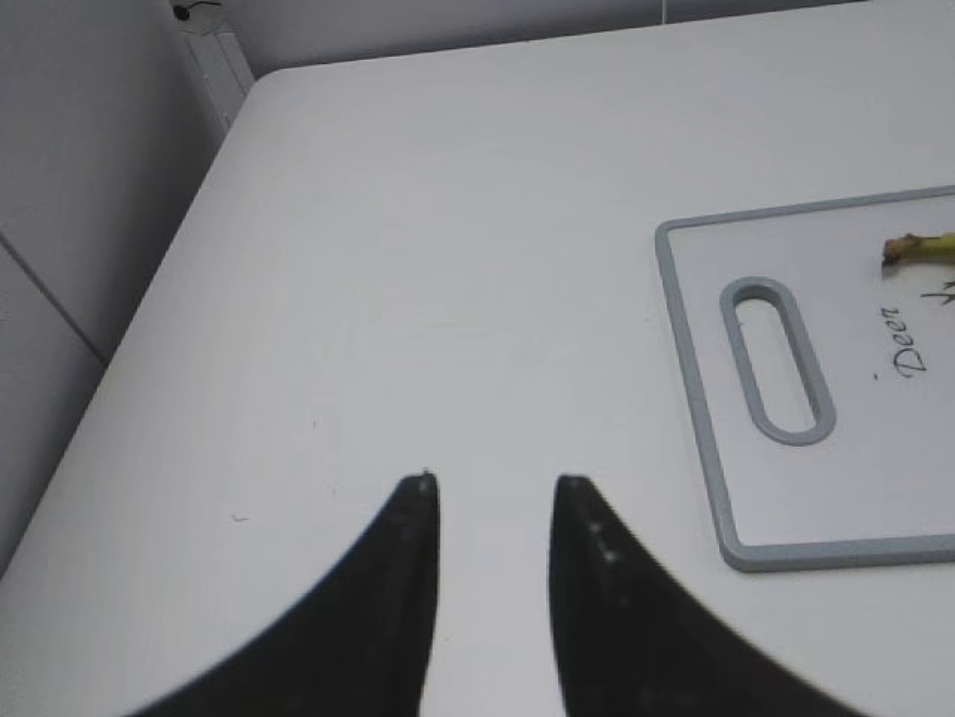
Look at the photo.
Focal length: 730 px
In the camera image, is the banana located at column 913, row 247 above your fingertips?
yes

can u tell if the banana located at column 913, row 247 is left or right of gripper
right

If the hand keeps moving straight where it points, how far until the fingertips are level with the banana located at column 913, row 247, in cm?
30.1 centimeters

